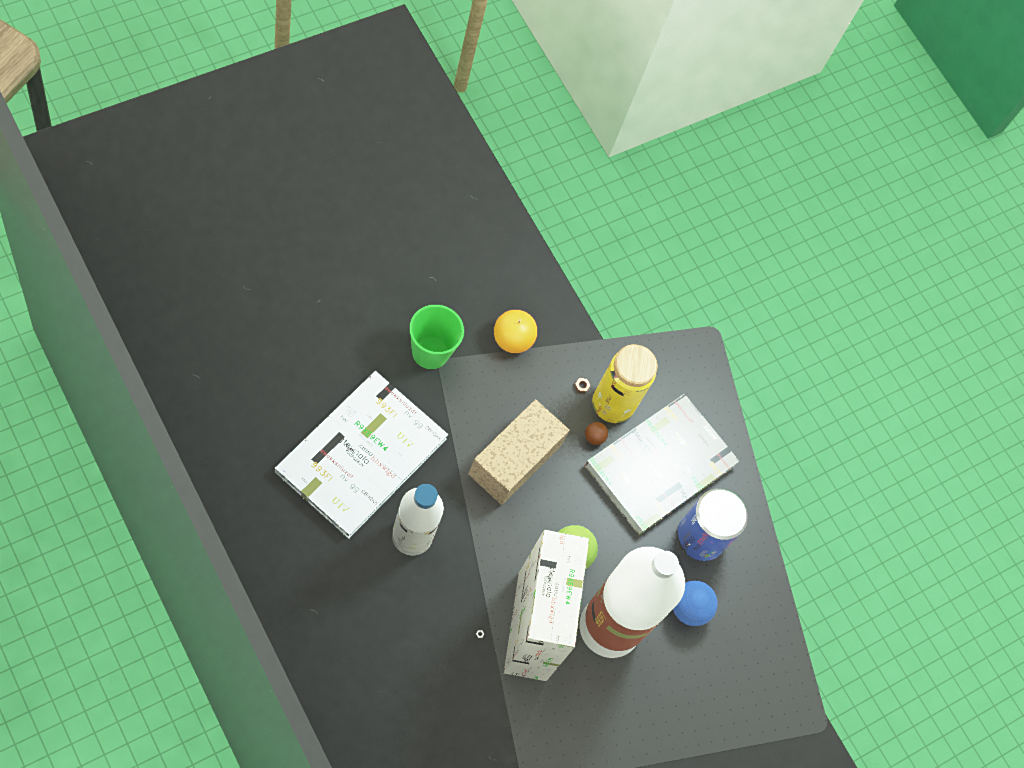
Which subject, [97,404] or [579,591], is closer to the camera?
[579,591]

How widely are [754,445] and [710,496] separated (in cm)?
91.2

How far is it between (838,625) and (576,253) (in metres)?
0.89

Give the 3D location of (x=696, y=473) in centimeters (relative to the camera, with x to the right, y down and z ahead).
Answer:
(26.7, 13.0, 224.5)

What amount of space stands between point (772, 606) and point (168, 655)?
1090 millimetres

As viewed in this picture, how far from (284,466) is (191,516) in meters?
0.37

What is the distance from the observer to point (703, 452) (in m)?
2.26

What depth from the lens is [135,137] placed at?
92.07 inches

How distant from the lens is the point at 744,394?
3.07 meters

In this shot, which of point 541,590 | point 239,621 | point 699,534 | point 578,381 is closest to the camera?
point 239,621

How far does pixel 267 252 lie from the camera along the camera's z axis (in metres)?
2.30

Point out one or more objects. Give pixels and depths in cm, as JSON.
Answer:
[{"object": "can", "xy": [712, 524], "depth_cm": 212.3}]

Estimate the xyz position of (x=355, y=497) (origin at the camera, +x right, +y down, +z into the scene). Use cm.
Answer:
(-21.7, 15.8, 215.3)

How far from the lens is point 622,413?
2240 millimetres

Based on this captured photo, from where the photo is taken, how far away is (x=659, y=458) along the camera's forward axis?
2.25 meters

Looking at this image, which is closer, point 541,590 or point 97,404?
point 541,590

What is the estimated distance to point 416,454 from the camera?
219.3 centimetres

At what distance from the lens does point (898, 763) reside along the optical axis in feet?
9.27
